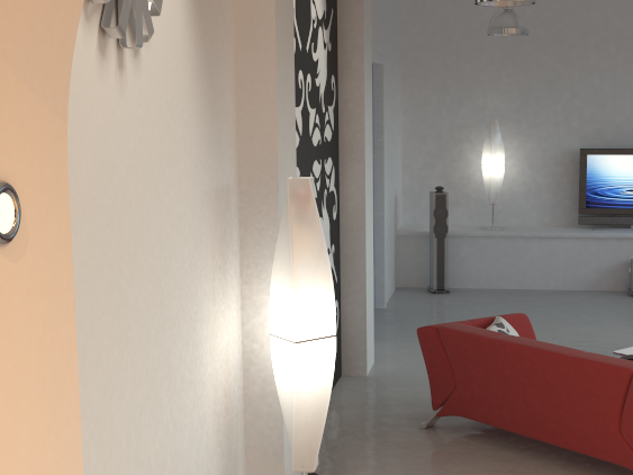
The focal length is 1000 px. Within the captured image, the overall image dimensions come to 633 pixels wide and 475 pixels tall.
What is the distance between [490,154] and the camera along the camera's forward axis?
11.2 m

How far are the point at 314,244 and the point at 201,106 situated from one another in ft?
2.58

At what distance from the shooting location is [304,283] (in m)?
4.49

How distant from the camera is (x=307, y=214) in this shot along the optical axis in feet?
14.7

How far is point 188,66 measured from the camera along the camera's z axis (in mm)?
4106

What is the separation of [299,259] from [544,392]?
1.91 meters

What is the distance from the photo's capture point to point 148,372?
12.2ft

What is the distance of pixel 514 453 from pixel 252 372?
193 cm

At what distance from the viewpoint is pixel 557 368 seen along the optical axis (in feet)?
17.8

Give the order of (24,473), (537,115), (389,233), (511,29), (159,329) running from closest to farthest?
(24,473) → (159,329) → (511,29) → (389,233) → (537,115)

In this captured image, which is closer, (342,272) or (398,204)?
(342,272)

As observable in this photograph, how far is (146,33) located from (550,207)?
337 inches

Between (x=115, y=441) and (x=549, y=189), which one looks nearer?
(x=115, y=441)

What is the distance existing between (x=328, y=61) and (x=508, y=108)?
484cm

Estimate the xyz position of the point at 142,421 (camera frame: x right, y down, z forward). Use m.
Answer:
(-0.62, 0.66, 3.65)

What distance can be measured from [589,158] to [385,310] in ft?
10.0

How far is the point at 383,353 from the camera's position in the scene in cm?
841

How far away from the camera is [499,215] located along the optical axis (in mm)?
11634

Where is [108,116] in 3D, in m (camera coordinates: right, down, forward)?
(-0.67, -0.39, 3.33)

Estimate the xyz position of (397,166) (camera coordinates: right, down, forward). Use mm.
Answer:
(923, -812, 11308)

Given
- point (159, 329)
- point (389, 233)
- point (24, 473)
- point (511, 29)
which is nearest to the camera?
point (24, 473)

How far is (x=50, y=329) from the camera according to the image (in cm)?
182

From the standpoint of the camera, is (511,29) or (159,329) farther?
(511,29)
